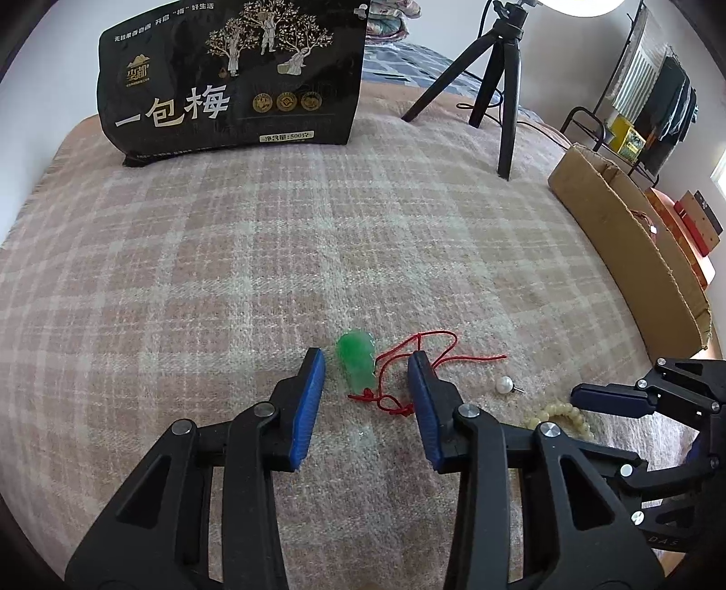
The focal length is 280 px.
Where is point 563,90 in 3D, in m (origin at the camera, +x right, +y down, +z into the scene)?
(1.446, -1.413, 1.244)

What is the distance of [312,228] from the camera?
16.3 centimetres

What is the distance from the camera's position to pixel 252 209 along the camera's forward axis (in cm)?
16.4

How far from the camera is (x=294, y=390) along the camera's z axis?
0.092 m

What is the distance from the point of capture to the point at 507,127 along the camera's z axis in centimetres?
23.1

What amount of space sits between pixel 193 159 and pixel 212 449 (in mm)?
223

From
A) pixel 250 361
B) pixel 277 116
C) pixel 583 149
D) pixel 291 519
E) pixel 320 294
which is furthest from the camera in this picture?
pixel 583 149

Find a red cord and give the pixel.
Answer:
(419, 340)

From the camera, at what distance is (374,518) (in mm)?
86

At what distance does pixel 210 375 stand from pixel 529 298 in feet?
0.622

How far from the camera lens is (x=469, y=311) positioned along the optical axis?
149mm

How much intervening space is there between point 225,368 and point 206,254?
68 millimetres

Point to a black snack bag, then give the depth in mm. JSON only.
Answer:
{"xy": [232, 82], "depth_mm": 158}

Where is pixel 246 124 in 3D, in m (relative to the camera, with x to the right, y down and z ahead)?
(-0.096, -0.132, 0.188)

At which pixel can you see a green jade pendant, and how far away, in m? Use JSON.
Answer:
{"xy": [357, 363], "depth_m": 0.123}

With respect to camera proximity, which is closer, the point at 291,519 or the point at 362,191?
the point at 291,519

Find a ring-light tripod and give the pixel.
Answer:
[511,98]

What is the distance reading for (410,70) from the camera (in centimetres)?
54.6

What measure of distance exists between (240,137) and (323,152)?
0.073 m

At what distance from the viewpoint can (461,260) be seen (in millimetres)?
169

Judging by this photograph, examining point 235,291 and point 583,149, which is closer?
point 235,291
